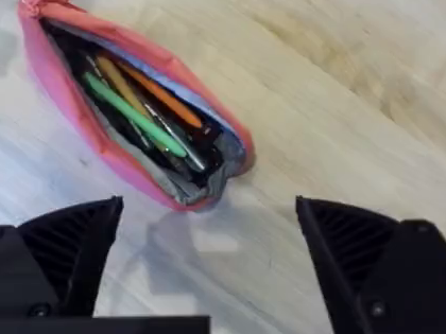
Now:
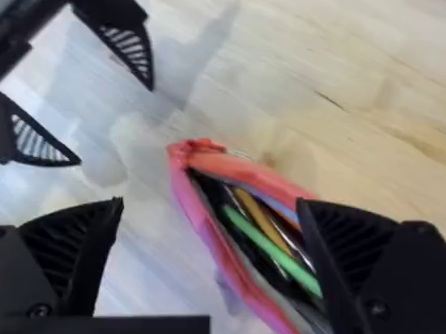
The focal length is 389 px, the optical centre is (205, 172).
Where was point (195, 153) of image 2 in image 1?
[49, 2]
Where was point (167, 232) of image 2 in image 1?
[25, 113]
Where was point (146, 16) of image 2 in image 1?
out of view
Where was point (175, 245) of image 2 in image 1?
[35, 126]
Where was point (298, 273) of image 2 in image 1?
[161, 136]
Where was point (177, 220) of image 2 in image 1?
[37, 99]
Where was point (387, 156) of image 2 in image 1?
[246, 38]
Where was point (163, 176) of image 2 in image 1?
[19, 52]
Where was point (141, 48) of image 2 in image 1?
out of view
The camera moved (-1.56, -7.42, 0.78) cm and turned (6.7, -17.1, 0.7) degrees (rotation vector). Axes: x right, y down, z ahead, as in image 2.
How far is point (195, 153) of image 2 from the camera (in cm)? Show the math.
Match in image 1: (49, 2)
Lens distortion: small
Without the rotation = (49, 2) rotated by (-6.7, 17.1, -0.7) degrees = (175, 64)
Parallax in y = 64 − 153 = -89 px
Pixels from centre = 64 − 172 = -108 px
Depth = (focal length × move down − pixels from centre × move ahead) / parallax = (389 × (-7.42) − (-108) × 0.78) / (-89) = (-2886.38 − (-84.24)) / (-89) = -2802.14 / (-89) = 31.5 cm
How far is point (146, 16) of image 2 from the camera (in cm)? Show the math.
Match in image 1: out of view, so can't triangulate
Depth by eye ≈ 33.9 cm
